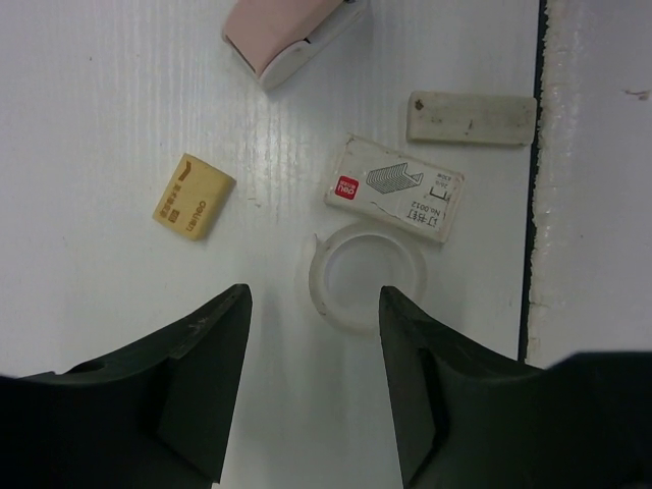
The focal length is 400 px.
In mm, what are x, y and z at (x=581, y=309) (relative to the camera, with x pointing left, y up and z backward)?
(-117, -28, -183)

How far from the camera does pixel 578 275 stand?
181 millimetres

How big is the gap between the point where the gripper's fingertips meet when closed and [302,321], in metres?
0.041

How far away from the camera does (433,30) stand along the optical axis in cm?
17.1

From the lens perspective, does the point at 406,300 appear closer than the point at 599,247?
Yes

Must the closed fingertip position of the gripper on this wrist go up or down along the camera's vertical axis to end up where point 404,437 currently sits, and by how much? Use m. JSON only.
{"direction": "down", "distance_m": 0.031}

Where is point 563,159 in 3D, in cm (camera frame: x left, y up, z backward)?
(-10.4, 4.0, -17.4)

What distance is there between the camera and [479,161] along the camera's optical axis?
0.582 ft

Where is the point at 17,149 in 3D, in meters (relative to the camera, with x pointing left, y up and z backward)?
(0.137, 0.044, -0.174)

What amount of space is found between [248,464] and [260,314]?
0.076 m

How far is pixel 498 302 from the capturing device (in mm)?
186

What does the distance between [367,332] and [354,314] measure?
1.1cm

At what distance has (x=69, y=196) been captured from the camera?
0.177m

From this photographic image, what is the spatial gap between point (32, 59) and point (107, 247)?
86 mm

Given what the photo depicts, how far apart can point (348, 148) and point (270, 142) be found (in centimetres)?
3.6

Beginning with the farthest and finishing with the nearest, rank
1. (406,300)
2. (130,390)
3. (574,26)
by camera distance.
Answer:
(574,26) → (406,300) → (130,390)

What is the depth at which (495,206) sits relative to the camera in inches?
7.11

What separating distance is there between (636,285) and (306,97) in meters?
0.174

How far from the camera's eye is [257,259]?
7.17 inches

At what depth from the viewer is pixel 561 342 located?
18.5cm

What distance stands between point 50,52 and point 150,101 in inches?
1.82

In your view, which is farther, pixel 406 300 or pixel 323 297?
pixel 323 297

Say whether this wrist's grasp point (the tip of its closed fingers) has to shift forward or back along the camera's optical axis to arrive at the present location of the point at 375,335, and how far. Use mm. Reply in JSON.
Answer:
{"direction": "forward", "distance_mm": 38}

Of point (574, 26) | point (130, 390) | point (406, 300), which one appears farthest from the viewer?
point (574, 26)

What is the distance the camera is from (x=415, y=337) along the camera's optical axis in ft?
0.301

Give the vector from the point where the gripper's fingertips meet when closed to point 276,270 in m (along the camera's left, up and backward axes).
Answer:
(0.018, 0.007, -0.034)
